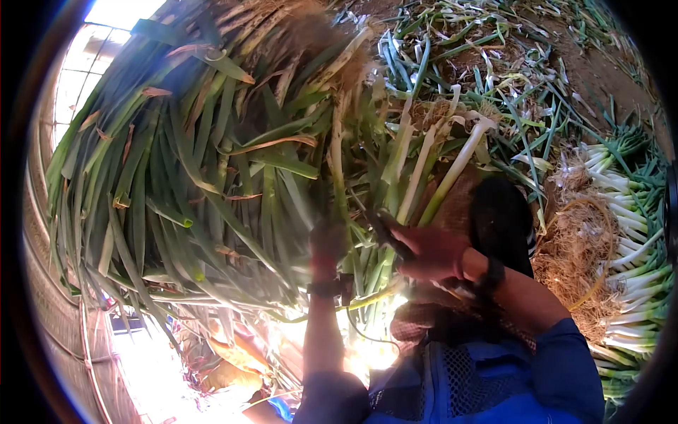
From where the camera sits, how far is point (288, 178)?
0.45 metres

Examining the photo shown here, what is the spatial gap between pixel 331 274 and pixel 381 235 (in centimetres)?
12.3

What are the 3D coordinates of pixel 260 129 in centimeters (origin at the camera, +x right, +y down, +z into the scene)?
(-23.6, -21.5, 48.0)

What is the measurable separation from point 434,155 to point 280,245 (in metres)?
0.42

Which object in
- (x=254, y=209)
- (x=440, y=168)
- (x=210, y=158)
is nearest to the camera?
(x=210, y=158)

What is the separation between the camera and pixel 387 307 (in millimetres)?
570

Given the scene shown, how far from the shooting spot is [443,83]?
753 mm

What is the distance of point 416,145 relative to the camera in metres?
0.54

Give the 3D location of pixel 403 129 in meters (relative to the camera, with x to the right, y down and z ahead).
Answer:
(0.130, -0.224, 0.521)

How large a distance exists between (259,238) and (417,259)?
34.9cm

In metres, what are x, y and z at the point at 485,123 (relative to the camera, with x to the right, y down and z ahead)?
(0.331, -0.231, 0.436)

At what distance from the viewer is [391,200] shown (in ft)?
1.79

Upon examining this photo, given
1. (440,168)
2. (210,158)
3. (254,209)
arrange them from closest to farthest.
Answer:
(210,158) < (254,209) < (440,168)

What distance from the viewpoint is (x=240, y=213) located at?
46.5 centimetres

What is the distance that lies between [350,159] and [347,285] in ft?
1.10

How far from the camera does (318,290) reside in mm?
389

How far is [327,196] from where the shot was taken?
0.57m

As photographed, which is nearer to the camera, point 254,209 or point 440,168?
point 254,209

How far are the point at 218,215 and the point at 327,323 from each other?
30.8cm

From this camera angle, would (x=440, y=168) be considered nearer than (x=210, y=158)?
No

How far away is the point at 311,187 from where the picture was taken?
532 mm

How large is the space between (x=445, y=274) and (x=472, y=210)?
7.03 inches
